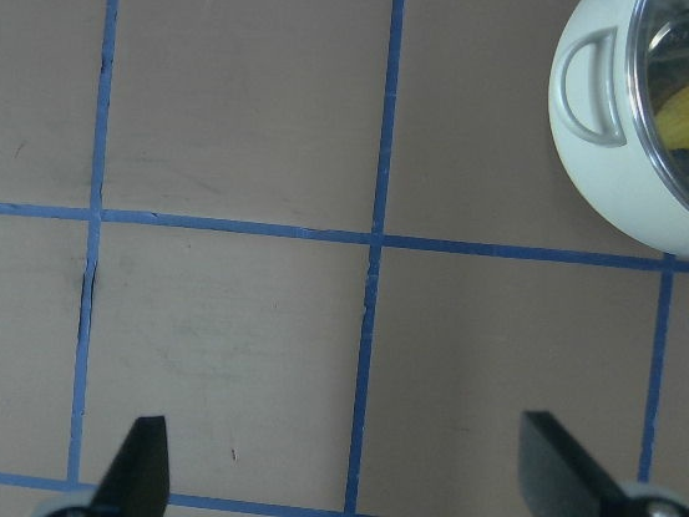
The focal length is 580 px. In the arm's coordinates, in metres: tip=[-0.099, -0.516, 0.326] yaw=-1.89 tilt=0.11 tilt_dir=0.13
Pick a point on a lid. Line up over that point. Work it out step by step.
Lid: at (668, 117)
Spot straight below the gripper: (327, 285)
Error right in the picture ~ 0.232 m
Error up in the picture ~ 0.124 m
Picture right, in the arm's axes = (cos(yaw), sin(yaw)) = (cos(-1.89), sin(-1.89)) = (-0.314, -0.949)
Picture up, in the arm's axes = (-sin(yaw), cos(yaw)) = (0.949, -0.314)
Move = error right * picture right + error up * picture up = 0.232 * (-0.314, -0.949) + 0.124 * (0.949, -0.314) = (0.045, -0.259) m
Goal = tip + move = (-0.099, -0.516) + (0.045, -0.259) = (-0.054, -0.775) m
Distance to move = sqrt(0.045**2 + (-0.259)**2) = 0.263 m
Already lined up (within 0.02 m)? 0.263 >= 0.02, so no
